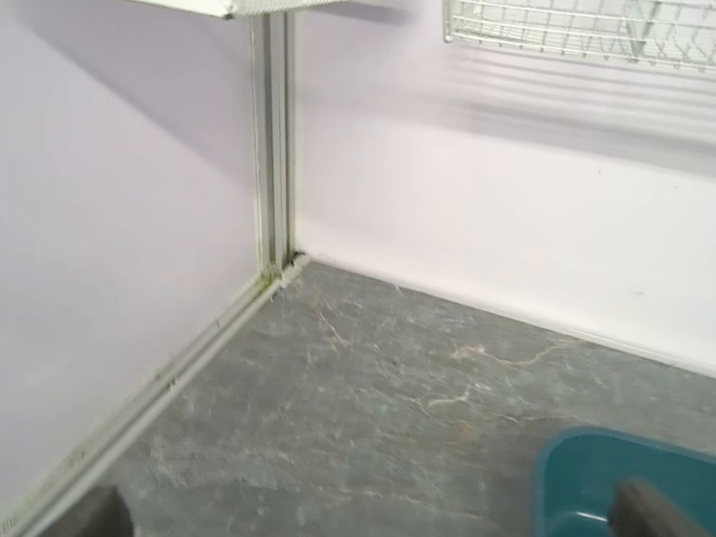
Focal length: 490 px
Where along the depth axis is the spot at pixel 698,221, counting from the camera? Maybe 447 millimeters.
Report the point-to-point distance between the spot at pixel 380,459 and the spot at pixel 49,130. The distance is about 310 millimeters.
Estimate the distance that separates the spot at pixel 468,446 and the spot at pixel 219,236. ~310 millimeters
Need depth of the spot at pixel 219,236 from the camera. It's 517 millimeters away.
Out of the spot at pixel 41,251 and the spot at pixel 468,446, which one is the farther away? The spot at pixel 468,446, it's more distant.
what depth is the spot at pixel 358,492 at Around 350 millimeters.
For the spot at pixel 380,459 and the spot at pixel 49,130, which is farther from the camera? That would be the spot at pixel 380,459.
